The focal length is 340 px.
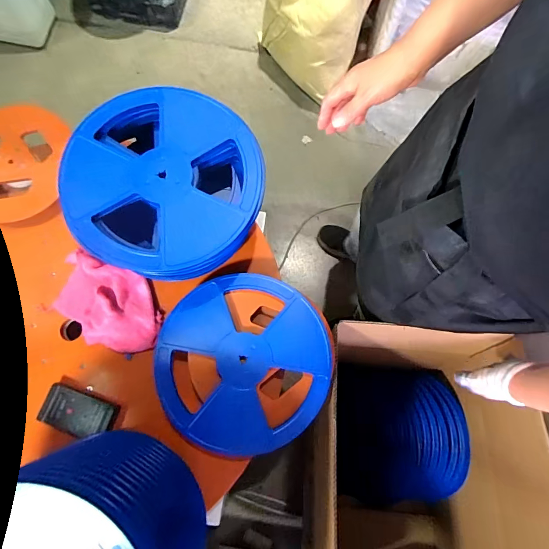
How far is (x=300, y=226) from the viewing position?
4.143 ft

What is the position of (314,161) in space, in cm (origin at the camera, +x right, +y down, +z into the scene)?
(15.4, -42.8, 130.8)

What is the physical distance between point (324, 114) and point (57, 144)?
62.6 centimetres

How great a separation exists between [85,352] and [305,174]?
0.96 metres

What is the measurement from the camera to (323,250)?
4.064 ft

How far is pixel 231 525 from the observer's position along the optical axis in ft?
3.33

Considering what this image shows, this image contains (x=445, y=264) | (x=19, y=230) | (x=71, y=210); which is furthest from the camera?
(x=19, y=230)

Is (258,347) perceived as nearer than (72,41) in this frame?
Yes

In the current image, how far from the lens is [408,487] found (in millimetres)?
828

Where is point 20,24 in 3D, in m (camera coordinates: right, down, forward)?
(-0.915, -0.901, 1.241)

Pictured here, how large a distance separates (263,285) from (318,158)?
808 millimetres

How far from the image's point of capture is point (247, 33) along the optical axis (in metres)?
1.41

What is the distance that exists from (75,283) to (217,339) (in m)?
0.32

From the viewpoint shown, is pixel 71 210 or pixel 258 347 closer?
pixel 71 210

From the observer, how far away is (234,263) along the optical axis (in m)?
0.72

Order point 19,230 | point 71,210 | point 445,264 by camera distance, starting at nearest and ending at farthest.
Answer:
1. point 445,264
2. point 71,210
3. point 19,230

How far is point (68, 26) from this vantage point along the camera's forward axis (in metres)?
1.36

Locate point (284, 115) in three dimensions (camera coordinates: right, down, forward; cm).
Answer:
(3.8, -61.8, 133.8)

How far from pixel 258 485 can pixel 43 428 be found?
2.295 feet

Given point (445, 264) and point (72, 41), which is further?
point (72, 41)

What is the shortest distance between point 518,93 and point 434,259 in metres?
0.21

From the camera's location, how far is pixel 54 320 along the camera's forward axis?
69.7cm

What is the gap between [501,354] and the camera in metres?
0.73
